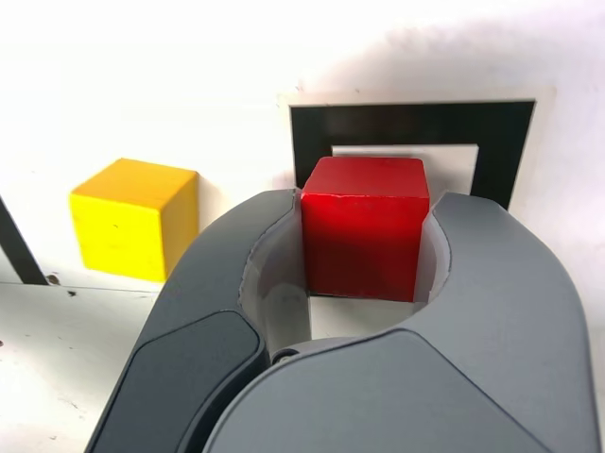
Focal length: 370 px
which farther the spot at pixel (183, 142) vs the spot at pixel (458, 84): The spot at pixel (183, 142).
measured distance the spot at pixel (183, 142) to the spot at pixel (458, 84): 0.122m.
depth at the spot at pixel (413, 174): 0.131m.
